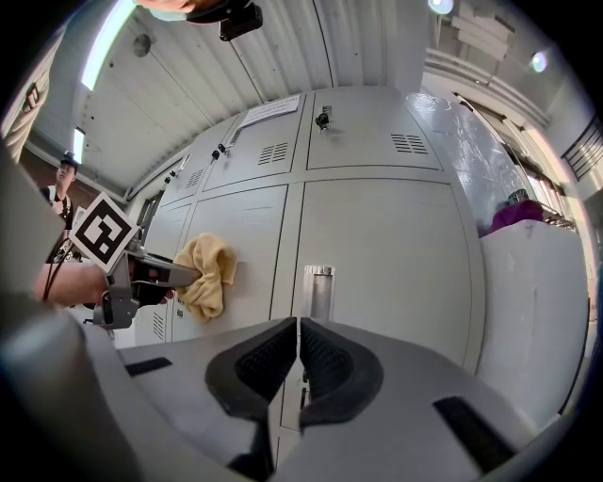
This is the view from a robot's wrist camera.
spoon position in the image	not visible
